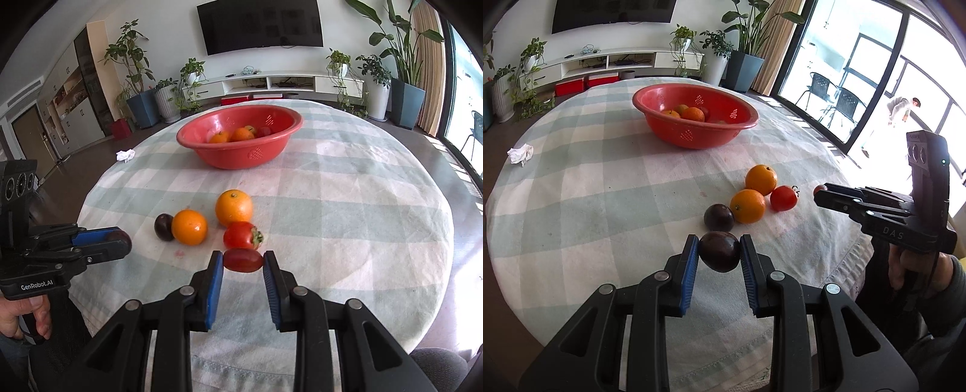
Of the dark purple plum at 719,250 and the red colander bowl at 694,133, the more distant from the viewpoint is the red colander bowl.
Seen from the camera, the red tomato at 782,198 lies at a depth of 0.21 m.
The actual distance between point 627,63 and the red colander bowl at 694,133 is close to 2.01 m.
